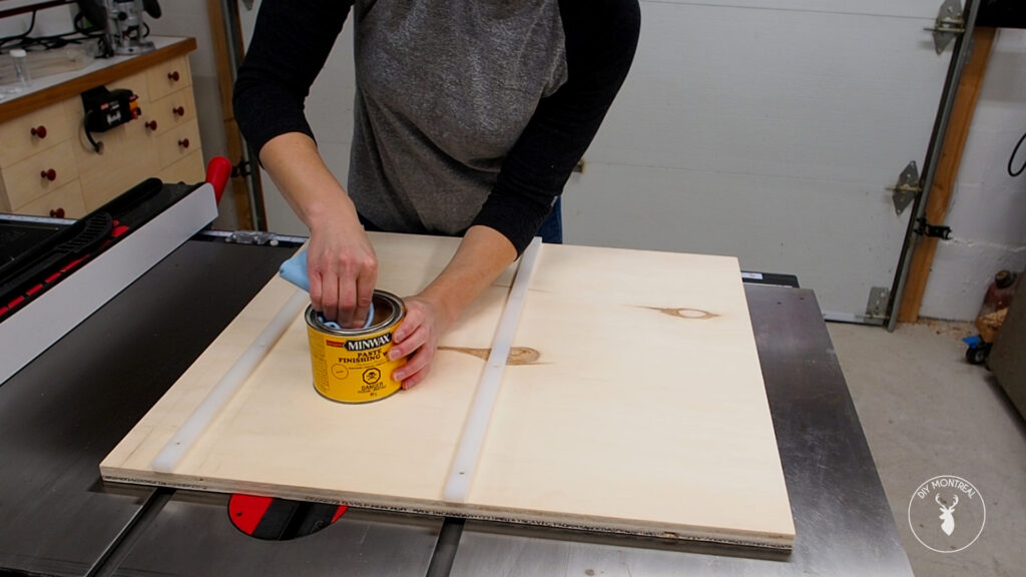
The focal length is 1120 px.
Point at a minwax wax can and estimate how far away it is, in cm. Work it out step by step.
Pixel: (356, 355)
Edges: (325, 396), (398, 298)
Size in pixels = sqrt((398 - 325)^2 + (396 - 298)^2) = 122 px
Actual size ≈ 12.5 cm
Distance = focal length * actual size / size in pixels = 1120 * 12.5 / 122 = 114.8 cm
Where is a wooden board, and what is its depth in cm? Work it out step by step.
Pixel: (557, 419)
Edges: (100, 465), (762, 399)
Size in pixels = sqrt((762 - 100)^2 + (465 - 399)^2) = 665 px
Actual size ≈ 68.8 cm
Distance = focal length * actual size / size in pixels = 1120 * 68.8 / 665 = 115.9 cm
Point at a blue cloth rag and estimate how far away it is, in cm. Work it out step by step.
Pixel: (303, 281)
Edges: (284, 261), (366, 328)
Size in pixels = sqrt((366 - 284)^2 + (328 - 261)^2) = 106 px
Actual size ≈ 11.3 cm
Distance = focal length * actual size / size in pixels = 1120 * 11.3 / 106 = 119.4 cm
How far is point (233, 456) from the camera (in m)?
1.095
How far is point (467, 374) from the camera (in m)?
1.232
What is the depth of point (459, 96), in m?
1.361
